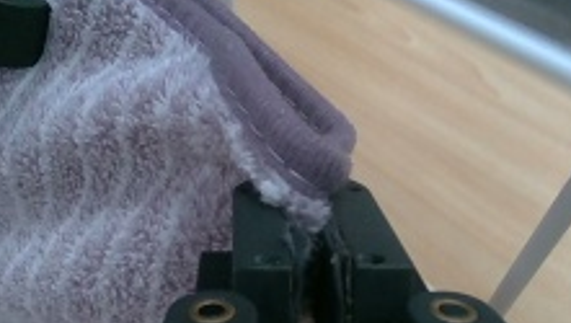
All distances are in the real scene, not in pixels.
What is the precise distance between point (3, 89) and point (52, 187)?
0.034m

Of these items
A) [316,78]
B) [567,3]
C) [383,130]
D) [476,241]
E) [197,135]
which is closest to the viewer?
[197,135]

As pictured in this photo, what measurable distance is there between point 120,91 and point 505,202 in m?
0.278

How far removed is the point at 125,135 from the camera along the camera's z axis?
13.4cm

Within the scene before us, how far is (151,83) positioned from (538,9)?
1694mm

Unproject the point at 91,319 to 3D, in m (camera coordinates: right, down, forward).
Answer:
(-0.054, 0.044, 0.150)

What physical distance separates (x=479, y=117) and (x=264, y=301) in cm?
35.3

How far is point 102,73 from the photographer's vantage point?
0.143 m

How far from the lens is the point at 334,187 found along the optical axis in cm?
10.9

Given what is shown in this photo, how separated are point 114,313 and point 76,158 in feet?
0.140

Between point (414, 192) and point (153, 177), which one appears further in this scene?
point (414, 192)

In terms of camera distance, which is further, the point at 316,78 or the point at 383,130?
the point at 316,78

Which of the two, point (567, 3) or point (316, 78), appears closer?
point (316, 78)

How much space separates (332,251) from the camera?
8.7cm

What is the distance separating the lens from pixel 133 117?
13.1cm

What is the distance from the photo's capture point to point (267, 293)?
78 mm

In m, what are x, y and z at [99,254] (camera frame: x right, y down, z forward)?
(-0.050, 0.025, 0.148)

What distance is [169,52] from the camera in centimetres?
12.9

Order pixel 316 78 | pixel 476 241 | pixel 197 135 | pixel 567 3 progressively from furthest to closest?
1. pixel 567 3
2. pixel 316 78
3. pixel 476 241
4. pixel 197 135

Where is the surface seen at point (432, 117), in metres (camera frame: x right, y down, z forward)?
(0.101, -0.030, 0.398)

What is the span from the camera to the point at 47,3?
14.7 centimetres

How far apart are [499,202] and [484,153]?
4.1 cm

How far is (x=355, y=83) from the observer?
42.0 cm
